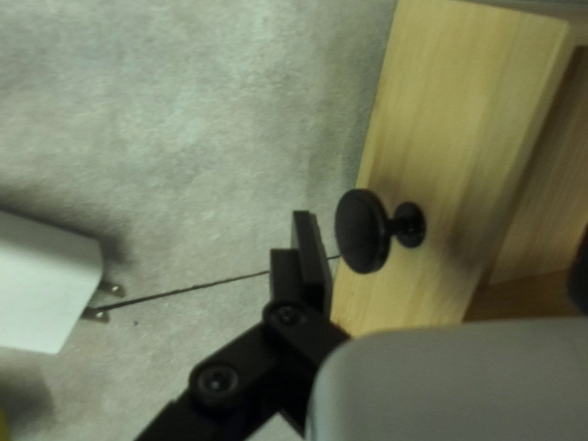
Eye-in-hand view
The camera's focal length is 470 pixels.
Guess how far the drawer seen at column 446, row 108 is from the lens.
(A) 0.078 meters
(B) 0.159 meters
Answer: (B)
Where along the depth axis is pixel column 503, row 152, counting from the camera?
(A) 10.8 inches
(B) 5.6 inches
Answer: (B)
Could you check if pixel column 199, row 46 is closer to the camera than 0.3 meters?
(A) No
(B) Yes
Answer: (B)
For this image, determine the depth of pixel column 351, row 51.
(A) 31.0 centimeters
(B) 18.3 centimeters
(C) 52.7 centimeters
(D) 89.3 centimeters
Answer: (B)
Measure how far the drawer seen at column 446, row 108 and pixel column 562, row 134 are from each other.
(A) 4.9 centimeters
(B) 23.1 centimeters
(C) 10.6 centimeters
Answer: (C)
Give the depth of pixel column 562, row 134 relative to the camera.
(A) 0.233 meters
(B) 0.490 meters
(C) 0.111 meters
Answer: (A)
